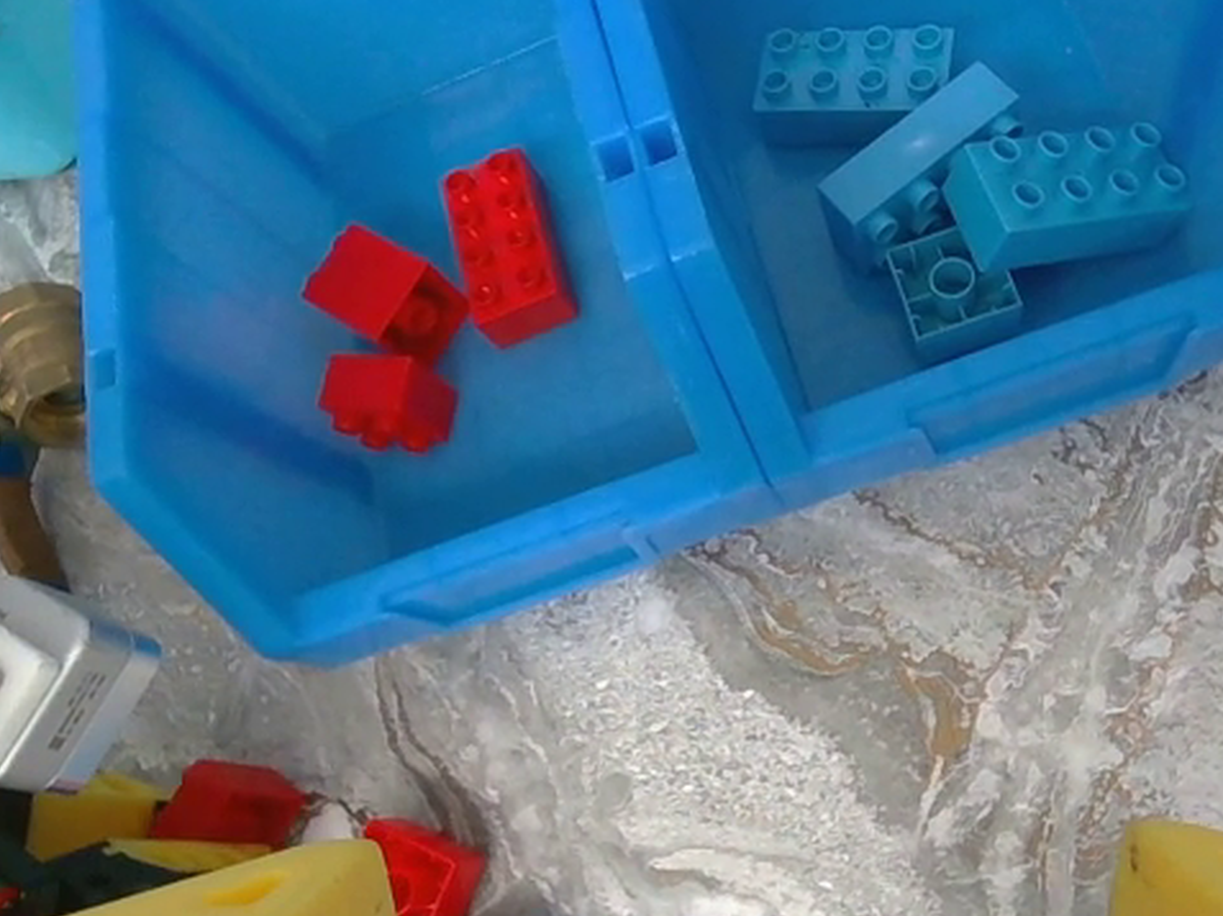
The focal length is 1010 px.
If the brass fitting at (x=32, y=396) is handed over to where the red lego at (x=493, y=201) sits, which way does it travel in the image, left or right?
Right.
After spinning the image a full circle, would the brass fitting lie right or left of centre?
Left.
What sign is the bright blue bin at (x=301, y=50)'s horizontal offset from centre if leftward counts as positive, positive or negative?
Positive.
